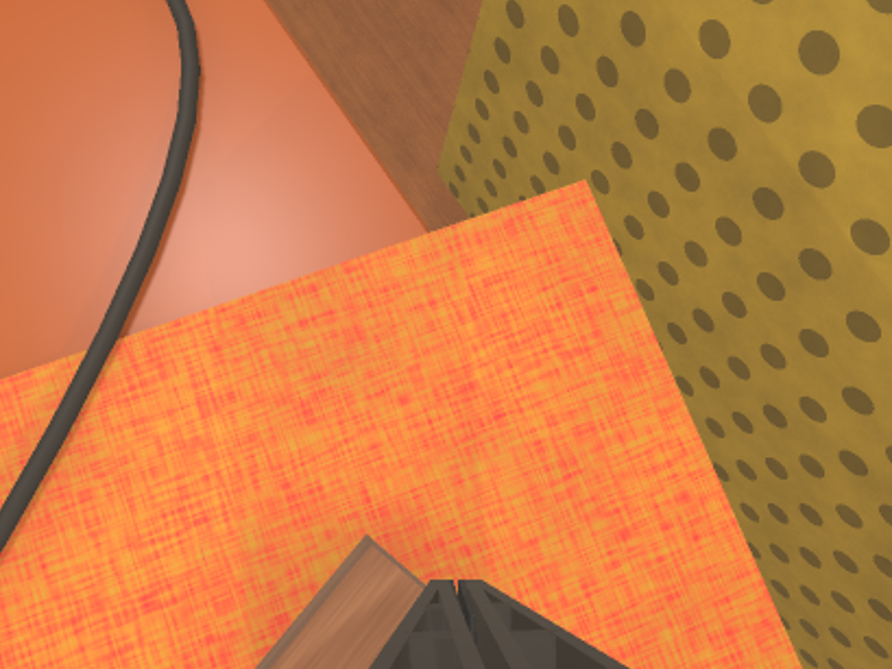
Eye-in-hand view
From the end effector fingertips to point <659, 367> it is 140 mm.
